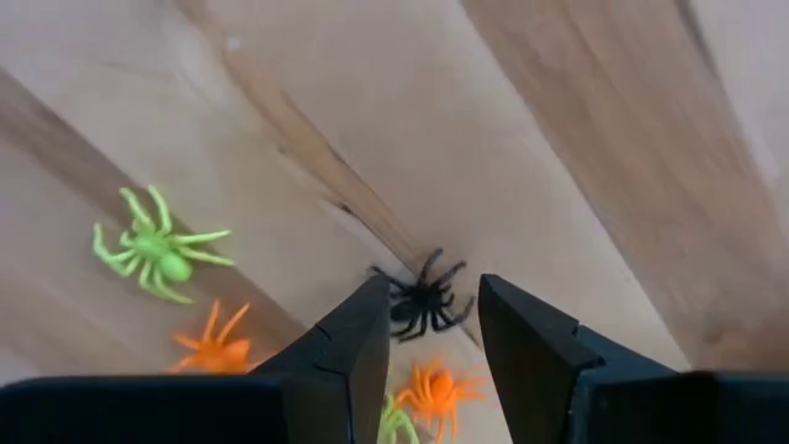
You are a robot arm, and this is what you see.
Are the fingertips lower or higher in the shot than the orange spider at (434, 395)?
In the shot, the fingertips appear higher than the orange spider at (434, 395).
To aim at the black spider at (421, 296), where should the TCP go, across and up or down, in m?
Jog 0.005 m to the left and 0.007 m down.
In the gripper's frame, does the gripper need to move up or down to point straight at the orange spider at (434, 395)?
For pointing at the orange spider at (434, 395), the required vertical shift in the gripper frame is down.
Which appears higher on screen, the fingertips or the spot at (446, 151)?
The spot at (446, 151) is higher in the photo.
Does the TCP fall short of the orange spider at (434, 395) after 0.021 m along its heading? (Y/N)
N
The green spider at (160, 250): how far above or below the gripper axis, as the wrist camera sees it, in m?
It's 0.011 m up.
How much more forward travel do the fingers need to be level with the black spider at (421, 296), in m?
Around 0.008 m forward.
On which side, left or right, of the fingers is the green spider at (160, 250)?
Left, judging by the image.
